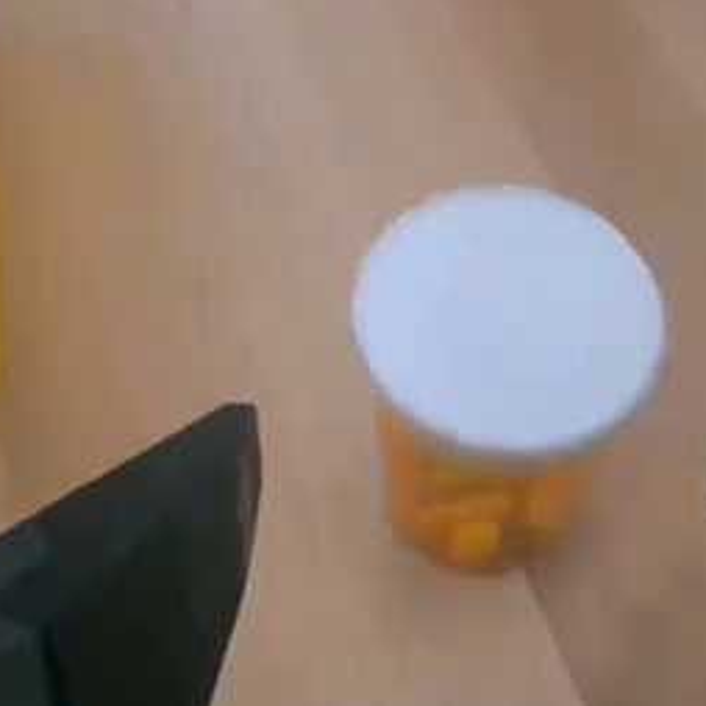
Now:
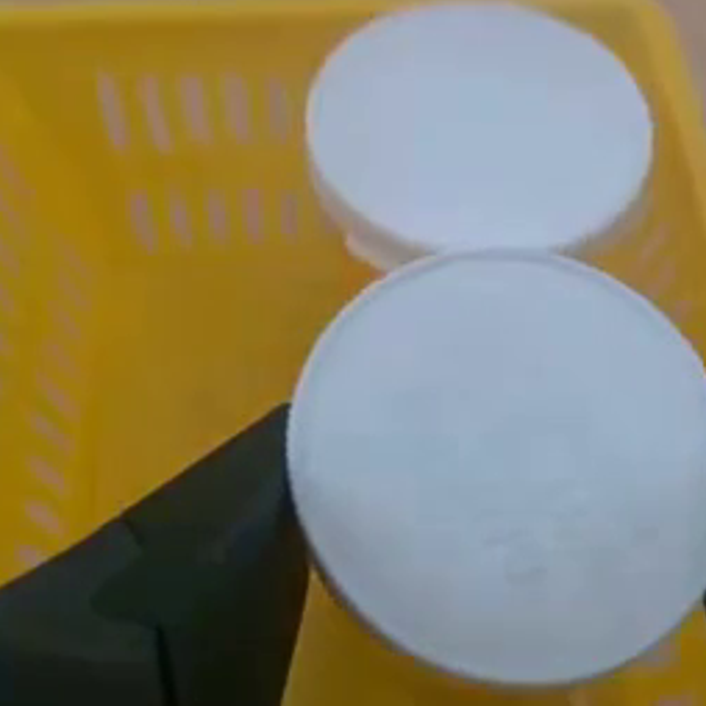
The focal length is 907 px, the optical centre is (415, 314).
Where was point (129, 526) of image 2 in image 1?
on the gripper
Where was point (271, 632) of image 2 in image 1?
on the gripper
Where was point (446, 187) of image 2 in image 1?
out of view
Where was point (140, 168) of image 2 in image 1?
out of view
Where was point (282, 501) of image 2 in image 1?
on the gripper
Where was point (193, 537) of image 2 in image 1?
on the gripper
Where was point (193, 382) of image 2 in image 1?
out of view
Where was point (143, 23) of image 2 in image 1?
out of view
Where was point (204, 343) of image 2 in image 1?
out of view
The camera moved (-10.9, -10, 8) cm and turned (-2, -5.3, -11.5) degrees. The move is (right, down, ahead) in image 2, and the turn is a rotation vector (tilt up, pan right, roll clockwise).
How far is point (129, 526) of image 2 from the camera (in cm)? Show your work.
In image 1: it moves with the camera, so can't triangulate
Depth by eye ~ 7.5 cm
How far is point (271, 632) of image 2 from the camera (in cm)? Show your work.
In image 1: it moves with the camera, so can't triangulate
Depth by eye ~ 8.5 cm
